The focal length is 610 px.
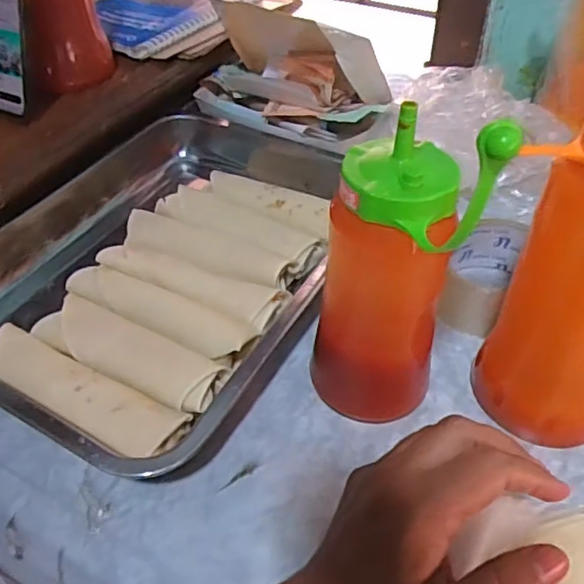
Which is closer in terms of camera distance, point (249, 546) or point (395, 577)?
point (395, 577)

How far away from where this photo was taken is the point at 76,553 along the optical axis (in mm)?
346

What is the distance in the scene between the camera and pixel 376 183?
29.7cm

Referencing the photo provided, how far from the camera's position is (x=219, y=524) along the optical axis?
13.97 inches

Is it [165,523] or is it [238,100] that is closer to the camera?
[165,523]

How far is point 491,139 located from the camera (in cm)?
21.7

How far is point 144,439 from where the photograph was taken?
1.186 feet

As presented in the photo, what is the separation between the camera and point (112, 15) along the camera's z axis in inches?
25.80

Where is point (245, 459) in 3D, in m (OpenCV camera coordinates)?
(-0.029, 0.104, 0.386)

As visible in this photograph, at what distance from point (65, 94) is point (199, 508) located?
1.298ft

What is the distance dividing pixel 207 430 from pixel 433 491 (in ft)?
0.45

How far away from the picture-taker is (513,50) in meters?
0.67

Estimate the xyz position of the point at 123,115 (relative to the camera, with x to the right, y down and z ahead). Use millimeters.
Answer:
(-156, -164, 550)

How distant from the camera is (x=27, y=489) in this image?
372mm

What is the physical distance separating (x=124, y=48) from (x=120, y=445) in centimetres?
41.7

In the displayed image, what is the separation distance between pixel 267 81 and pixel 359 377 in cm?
36.2

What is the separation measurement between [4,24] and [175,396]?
1.122 feet

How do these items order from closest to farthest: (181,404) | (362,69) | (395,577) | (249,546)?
(395,577), (249,546), (181,404), (362,69)

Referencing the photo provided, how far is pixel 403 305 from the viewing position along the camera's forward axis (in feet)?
1.15

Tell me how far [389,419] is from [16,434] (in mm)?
243

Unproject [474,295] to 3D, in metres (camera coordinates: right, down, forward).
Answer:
(0.134, 0.002, 0.456)

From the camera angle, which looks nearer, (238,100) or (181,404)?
(181,404)

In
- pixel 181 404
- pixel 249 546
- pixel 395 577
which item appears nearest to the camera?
pixel 395 577
